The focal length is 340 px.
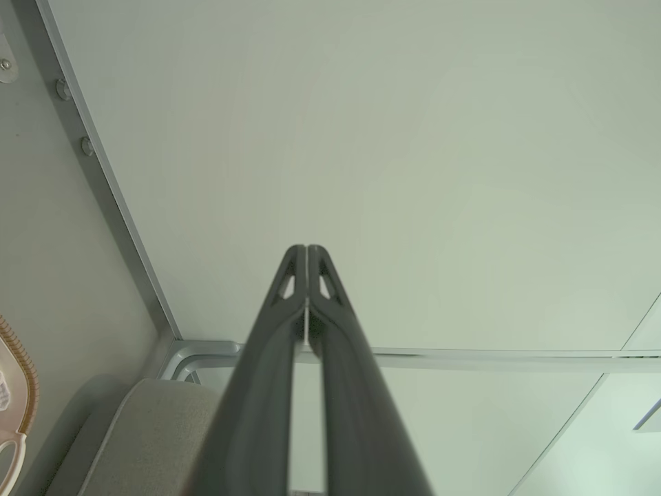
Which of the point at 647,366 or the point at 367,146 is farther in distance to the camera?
the point at 647,366

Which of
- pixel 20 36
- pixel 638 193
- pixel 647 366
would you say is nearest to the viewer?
pixel 20 36

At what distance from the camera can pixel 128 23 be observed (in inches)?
17.91

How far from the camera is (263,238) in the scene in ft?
2.271

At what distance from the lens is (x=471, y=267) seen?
2.337ft

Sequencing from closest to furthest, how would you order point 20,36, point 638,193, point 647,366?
1. point 20,36
2. point 638,193
3. point 647,366

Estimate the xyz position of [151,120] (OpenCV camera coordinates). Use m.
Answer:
(-0.311, -0.223, 0.544)

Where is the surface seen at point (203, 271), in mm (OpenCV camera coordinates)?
(-292, 54, 750)

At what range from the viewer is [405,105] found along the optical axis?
0.526 m

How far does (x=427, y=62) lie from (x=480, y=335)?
24.97 inches

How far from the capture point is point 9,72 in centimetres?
39.0

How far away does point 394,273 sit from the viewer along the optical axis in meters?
0.738

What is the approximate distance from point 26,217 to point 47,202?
51mm

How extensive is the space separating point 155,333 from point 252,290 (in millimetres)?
362

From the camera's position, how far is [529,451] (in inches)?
45.43

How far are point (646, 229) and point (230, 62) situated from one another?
78.2cm

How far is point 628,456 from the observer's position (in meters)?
1.133

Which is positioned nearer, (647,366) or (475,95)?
(475,95)

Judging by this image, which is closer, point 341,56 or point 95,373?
point 341,56

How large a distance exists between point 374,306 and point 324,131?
0.427m

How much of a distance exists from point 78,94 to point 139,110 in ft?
0.360

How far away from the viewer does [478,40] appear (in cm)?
46.7

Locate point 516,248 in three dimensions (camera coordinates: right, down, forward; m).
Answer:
(0.357, -0.001, 0.676)
